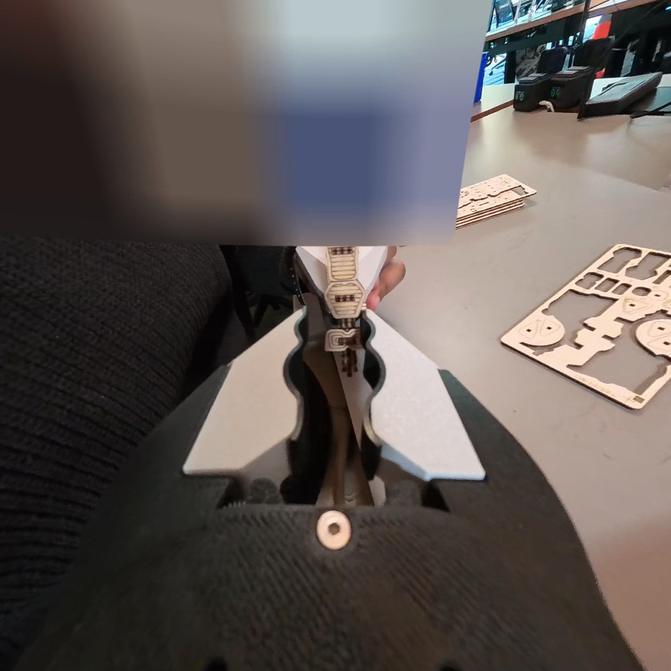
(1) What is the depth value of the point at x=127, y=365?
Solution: The camera is 13.8 cm from the point at x=127, y=365.
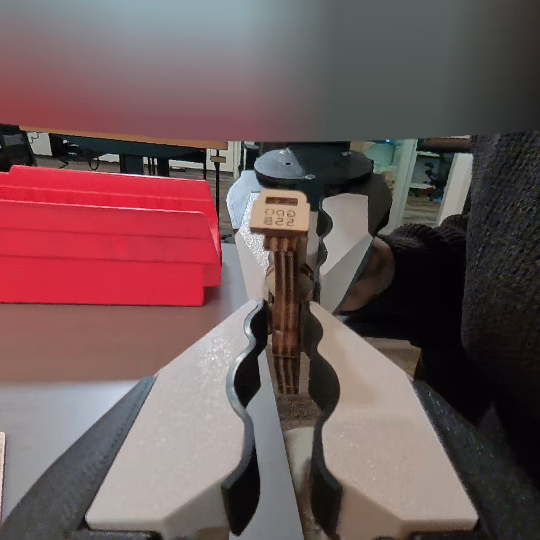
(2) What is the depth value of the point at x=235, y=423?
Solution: The camera is 7.8 cm from the point at x=235, y=423.
